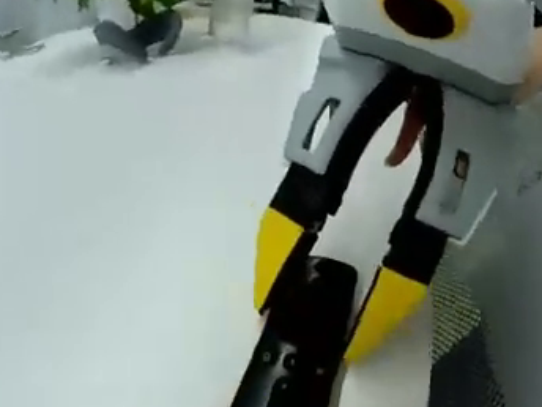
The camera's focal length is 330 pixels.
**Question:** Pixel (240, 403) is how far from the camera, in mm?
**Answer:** 125 millimeters

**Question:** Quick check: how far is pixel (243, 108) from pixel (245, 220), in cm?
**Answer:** 19.8 centimeters

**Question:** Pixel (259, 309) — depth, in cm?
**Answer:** 16.5 centimeters

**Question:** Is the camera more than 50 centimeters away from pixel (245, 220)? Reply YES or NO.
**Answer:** NO

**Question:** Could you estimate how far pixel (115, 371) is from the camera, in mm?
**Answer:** 135 millimeters

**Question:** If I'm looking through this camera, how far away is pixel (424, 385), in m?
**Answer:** 0.149 meters

